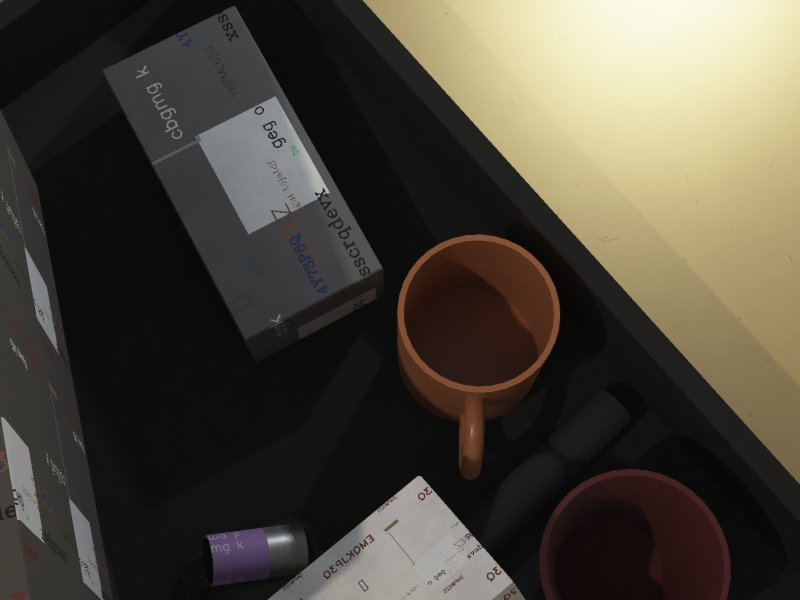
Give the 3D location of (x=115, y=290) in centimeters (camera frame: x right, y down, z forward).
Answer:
(-16.1, -0.5, 73.7)

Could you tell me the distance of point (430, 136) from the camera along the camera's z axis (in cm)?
72.1

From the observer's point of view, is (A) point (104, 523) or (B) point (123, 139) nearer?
(A) point (104, 523)

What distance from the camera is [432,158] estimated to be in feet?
2.455

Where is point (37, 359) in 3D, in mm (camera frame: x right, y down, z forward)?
(-158, 26, 567)

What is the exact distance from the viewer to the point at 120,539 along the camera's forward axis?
0.703 m

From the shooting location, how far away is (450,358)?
724mm

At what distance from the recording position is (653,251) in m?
0.747

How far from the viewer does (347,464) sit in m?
0.713

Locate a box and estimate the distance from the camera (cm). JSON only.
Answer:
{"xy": [246, 183], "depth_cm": 69.4}

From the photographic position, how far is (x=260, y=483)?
0.711m

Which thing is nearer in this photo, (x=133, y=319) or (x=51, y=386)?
(x=51, y=386)

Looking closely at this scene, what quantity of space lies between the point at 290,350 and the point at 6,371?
0.847 feet

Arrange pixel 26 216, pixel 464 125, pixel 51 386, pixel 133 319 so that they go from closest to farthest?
pixel 51 386
pixel 26 216
pixel 464 125
pixel 133 319

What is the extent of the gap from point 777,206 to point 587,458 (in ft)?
0.629

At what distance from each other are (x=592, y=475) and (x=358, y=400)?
0.135m

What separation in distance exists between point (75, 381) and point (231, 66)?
7.65 inches

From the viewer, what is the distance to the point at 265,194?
692 mm
